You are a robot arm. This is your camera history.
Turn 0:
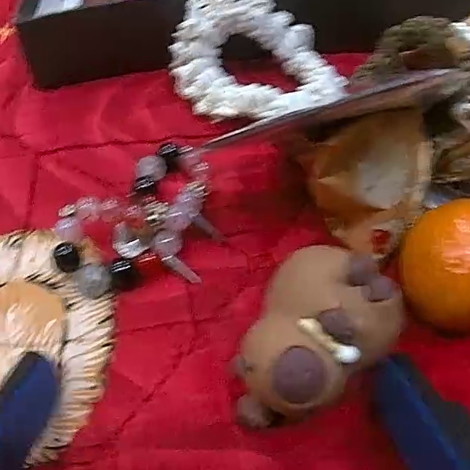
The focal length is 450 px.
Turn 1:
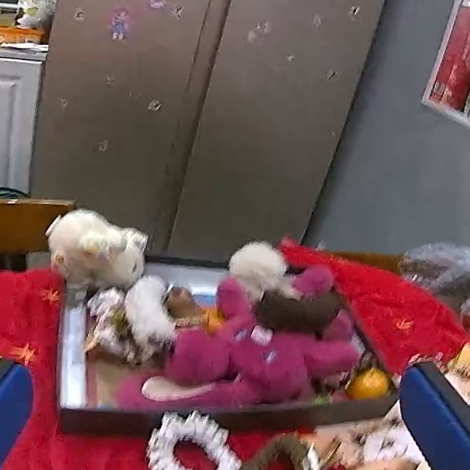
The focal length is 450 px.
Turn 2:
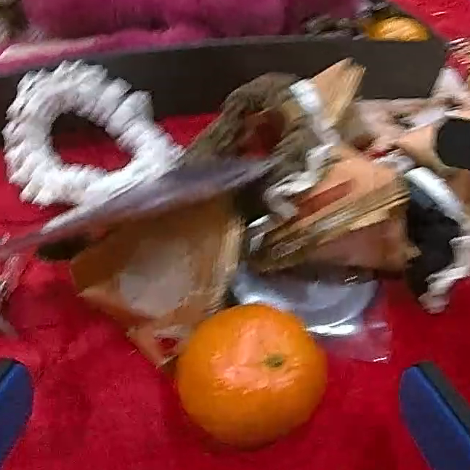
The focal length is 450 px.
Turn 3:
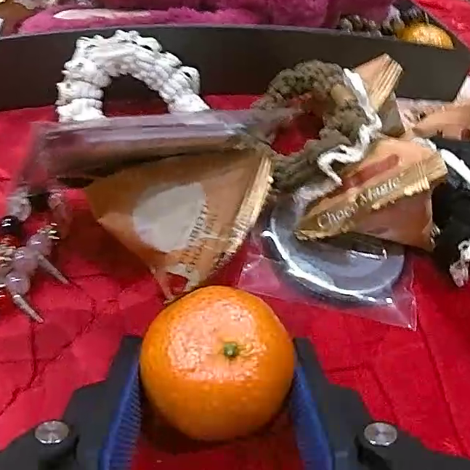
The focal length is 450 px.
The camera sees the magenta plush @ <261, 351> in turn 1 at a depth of 36.9 cm.
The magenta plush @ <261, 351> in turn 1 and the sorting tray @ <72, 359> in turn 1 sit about 16.5 cm from each other.
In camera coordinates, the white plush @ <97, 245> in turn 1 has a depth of 38.7 cm.
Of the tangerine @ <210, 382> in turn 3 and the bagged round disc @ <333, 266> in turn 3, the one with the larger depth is the bagged round disc.
